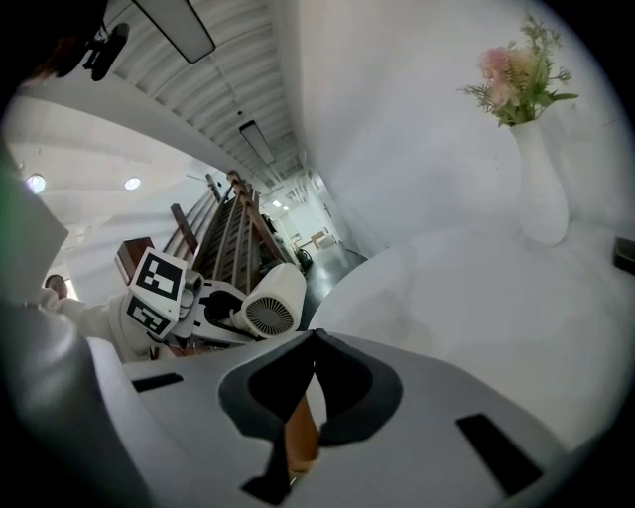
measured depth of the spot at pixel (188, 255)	212.7 centimeters
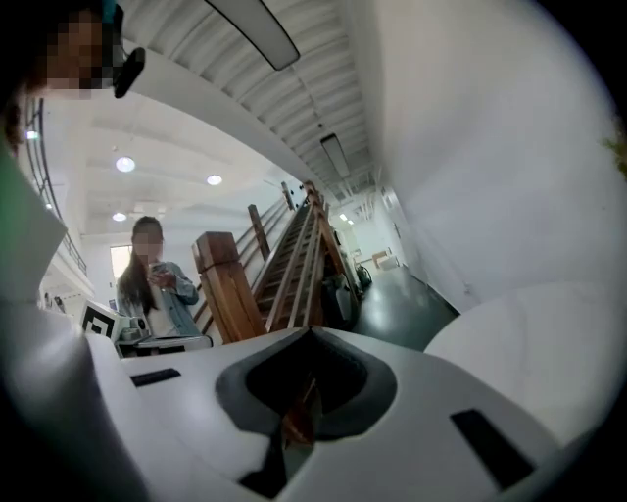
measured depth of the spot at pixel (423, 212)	124.8 centimeters
